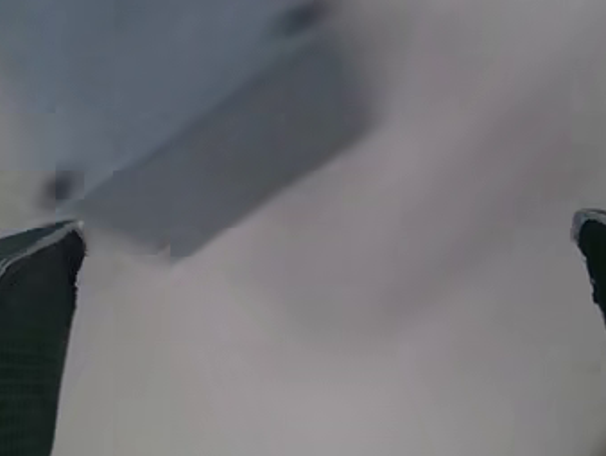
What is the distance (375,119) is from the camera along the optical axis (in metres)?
0.179

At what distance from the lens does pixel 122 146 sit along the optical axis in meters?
0.142

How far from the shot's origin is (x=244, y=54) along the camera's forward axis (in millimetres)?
140

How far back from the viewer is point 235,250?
0.183m

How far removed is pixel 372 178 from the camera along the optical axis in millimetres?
179

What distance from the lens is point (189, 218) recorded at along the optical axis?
0.561ft

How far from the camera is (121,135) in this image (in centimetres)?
14.2

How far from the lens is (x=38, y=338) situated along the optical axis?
0.082 m

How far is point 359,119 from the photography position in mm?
179
